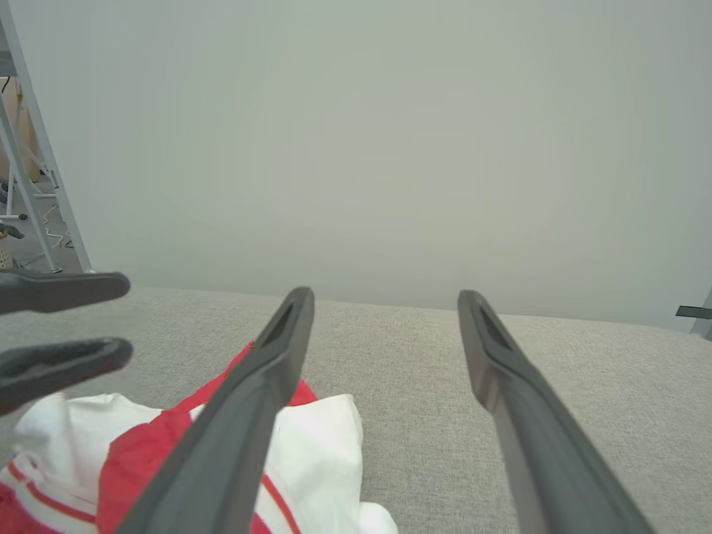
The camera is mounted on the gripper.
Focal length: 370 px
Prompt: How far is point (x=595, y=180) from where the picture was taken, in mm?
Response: Roughly 506 mm from the viewpoint.

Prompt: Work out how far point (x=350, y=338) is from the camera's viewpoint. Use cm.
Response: Depth: 37.0 cm.

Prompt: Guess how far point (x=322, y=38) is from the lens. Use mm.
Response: About 508 mm from the camera.

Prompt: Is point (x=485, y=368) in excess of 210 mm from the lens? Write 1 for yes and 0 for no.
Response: 0

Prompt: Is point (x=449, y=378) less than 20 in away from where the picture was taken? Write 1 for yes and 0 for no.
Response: 1

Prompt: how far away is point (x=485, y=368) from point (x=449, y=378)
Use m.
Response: Estimated: 0.244 m.

